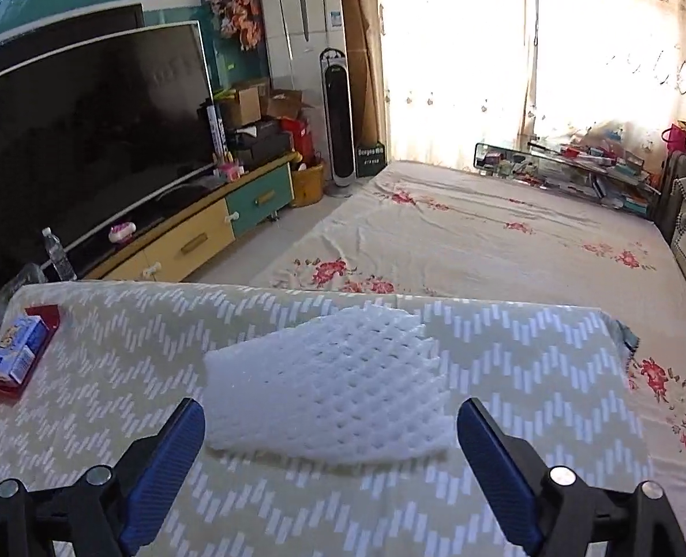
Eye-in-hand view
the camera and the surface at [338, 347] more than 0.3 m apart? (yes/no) no
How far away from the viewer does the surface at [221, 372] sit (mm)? approx. 197 mm
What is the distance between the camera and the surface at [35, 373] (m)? approx. 0.239 m
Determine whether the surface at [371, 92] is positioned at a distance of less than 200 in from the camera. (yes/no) yes
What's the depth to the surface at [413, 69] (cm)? approx. 222.3 cm
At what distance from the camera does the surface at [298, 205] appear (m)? approx. 2.150 m
